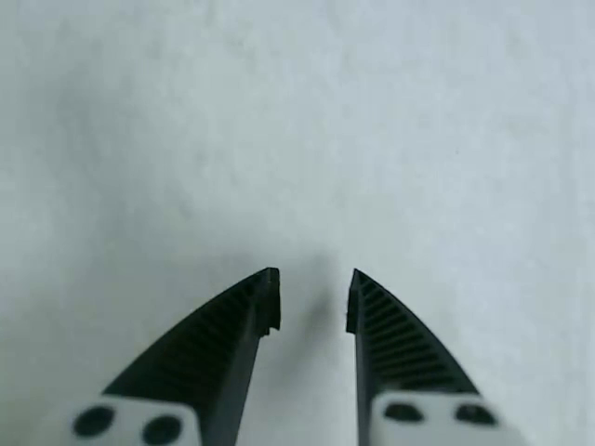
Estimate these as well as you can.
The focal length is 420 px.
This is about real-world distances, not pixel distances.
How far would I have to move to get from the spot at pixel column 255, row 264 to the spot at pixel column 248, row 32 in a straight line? 8.2 centimetres.
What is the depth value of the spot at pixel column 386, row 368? 9.1 centimetres.
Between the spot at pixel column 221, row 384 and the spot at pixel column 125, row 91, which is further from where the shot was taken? The spot at pixel column 125, row 91.
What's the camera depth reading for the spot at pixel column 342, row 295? 13.9 centimetres.
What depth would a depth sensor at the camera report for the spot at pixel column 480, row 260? 13.8 centimetres.
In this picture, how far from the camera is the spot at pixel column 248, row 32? 14.8 centimetres.
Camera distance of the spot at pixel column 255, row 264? 14.0 centimetres.
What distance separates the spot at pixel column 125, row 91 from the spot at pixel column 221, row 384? 10.9 centimetres.
